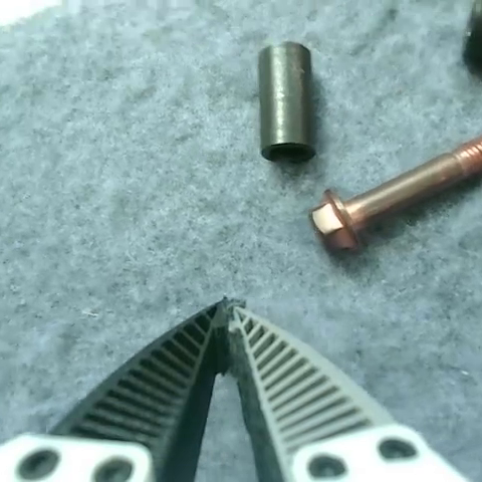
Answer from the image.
Q: wondering how long the lone sleeve at (285, 100) is
a. 1.7 cm b. 3.6 cm
A: b
Q: Determine the physical width of the lone sleeve at (285, 100).
A: 1.7 cm.
